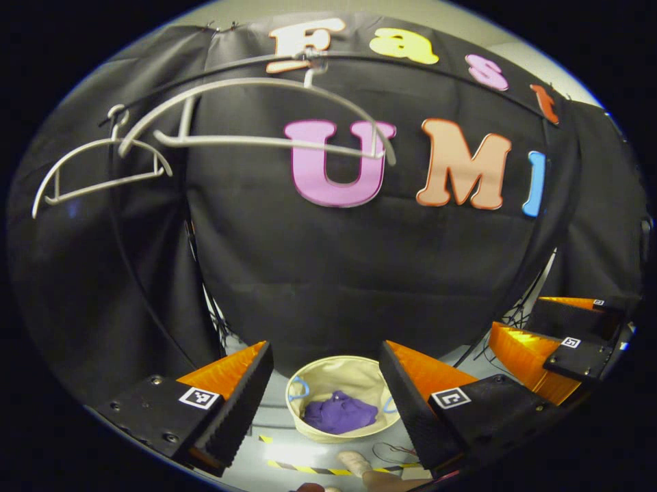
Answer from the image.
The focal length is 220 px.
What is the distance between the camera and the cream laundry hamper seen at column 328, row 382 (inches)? Approx. 25.8 in
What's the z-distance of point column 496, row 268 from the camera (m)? Approx. 0.630 m
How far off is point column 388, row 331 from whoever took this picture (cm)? Approx. 79.1 cm
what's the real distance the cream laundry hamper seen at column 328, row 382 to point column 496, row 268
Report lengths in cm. Approx. 77.9 cm
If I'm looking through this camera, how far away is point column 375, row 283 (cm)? Approx. 68.8 cm
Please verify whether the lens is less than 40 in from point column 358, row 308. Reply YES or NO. YES
